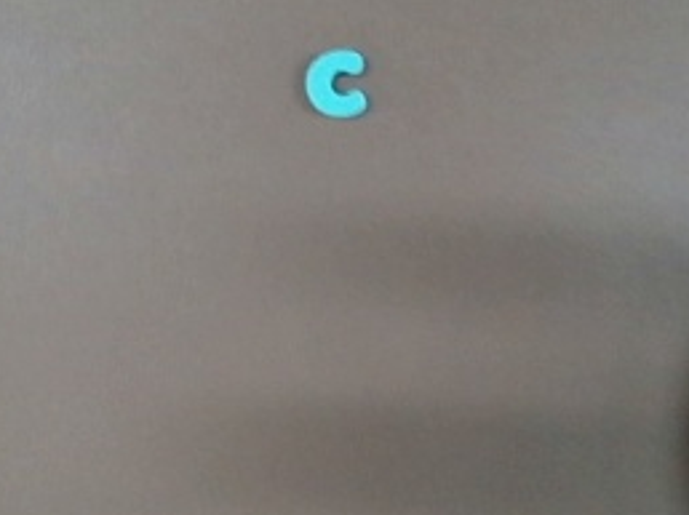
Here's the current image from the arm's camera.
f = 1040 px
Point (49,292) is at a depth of 15 inches.
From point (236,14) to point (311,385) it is 6 inches.
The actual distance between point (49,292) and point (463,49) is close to 7 inches.
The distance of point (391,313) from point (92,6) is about 6 inches.
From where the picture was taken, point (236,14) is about 15 inches away.
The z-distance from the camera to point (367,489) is 16 inches.
